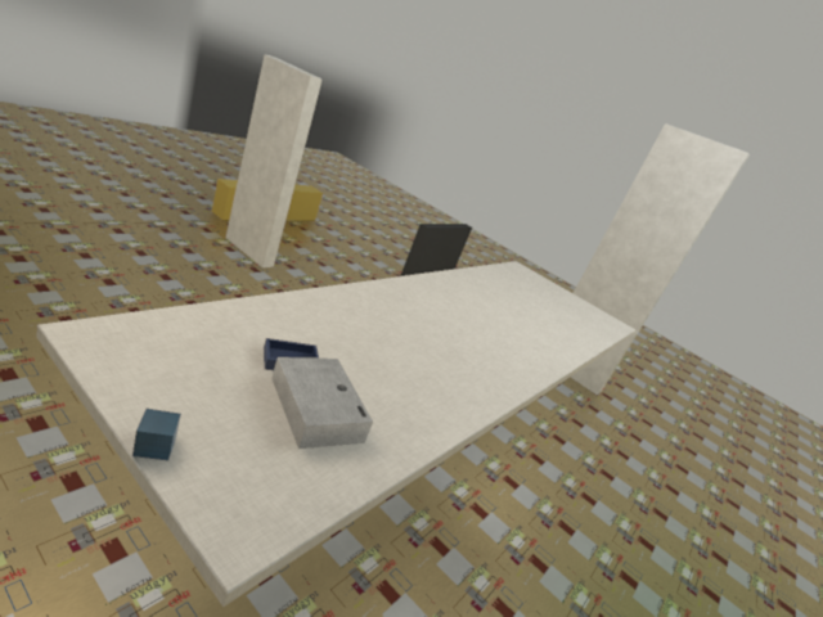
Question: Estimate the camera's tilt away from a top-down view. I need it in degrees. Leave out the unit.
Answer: 66

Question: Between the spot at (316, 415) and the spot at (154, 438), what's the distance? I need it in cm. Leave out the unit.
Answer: 25.4

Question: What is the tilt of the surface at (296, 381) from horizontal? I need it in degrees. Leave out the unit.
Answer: 1

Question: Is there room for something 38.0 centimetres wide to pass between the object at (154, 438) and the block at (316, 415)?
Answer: No

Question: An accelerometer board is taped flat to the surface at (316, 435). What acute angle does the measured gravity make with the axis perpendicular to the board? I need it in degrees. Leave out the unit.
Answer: 90

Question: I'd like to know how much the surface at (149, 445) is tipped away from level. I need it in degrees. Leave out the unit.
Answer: 90

